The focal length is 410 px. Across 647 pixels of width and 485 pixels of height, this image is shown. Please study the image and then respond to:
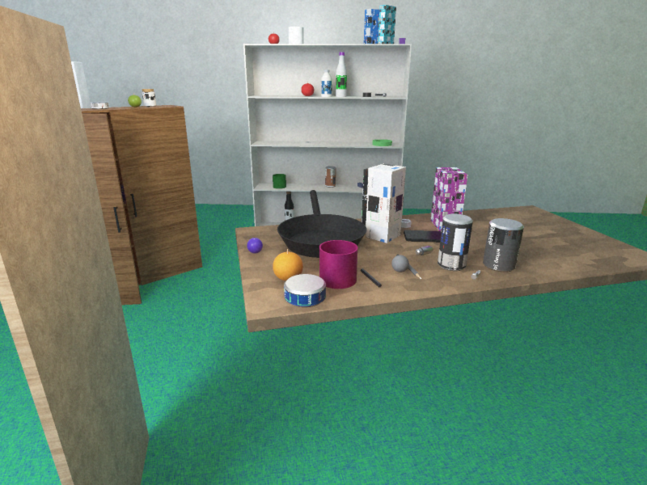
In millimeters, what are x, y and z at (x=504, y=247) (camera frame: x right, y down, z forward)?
(411, 12, 934)

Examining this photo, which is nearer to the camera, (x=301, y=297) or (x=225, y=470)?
(x=301, y=297)

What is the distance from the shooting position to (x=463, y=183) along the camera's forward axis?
115.7 cm

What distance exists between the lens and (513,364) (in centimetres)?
182.0

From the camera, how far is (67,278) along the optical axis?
0.856 metres

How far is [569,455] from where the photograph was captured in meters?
1.385

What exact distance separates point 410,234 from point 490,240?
0.251 metres

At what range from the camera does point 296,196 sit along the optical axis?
2676mm

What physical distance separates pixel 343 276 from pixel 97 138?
1.643 m

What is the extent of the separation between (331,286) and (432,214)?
0.544 metres

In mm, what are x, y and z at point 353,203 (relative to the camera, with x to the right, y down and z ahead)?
(192, -255, 2670)

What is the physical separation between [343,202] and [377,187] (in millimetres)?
1589

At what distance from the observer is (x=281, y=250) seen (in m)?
1.074

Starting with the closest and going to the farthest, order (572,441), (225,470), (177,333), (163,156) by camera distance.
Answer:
1. (225,470)
2. (572,441)
3. (177,333)
4. (163,156)

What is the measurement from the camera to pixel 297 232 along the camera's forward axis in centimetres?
117.4

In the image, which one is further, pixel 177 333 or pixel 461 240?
pixel 177 333

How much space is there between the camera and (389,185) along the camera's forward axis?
3.488 ft
